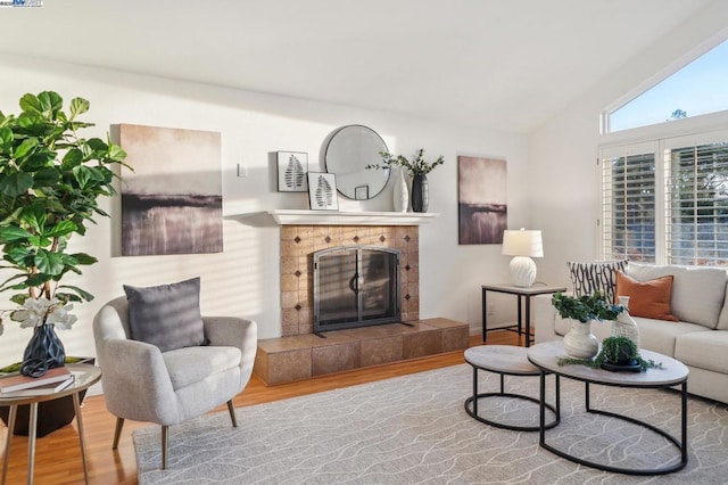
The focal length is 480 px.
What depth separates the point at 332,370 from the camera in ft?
13.2

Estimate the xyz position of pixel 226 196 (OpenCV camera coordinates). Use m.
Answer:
(-1.14, -0.38, 4.02)

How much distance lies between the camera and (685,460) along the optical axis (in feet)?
7.93

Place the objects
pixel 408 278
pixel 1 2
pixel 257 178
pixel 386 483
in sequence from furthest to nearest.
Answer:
pixel 408 278, pixel 257 178, pixel 1 2, pixel 386 483

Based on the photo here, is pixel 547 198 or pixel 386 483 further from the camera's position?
pixel 547 198

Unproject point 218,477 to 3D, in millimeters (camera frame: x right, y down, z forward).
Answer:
(-704, 1140, 2342)

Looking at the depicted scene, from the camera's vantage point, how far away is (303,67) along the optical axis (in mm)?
3984

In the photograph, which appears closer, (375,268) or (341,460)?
(341,460)

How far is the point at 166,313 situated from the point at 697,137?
15.3ft

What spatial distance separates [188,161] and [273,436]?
2.24 meters

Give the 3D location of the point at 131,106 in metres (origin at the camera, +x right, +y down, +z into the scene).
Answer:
(-1.76, -1.03, 3.65)

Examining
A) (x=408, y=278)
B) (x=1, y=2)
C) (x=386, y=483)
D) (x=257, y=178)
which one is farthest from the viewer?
(x=408, y=278)

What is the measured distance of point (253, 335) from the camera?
2.96 m

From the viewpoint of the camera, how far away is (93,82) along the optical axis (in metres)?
3.52

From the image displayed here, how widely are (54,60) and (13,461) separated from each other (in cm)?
259

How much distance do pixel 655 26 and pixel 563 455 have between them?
3976mm

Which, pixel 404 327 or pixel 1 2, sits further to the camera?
pixel 404 327

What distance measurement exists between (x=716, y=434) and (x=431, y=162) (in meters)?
3.35

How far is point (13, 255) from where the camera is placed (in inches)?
92.8

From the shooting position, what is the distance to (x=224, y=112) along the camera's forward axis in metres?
4.03

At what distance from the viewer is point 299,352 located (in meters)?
3.87

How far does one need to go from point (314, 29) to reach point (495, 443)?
3.03 meters

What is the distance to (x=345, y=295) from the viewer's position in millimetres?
4621
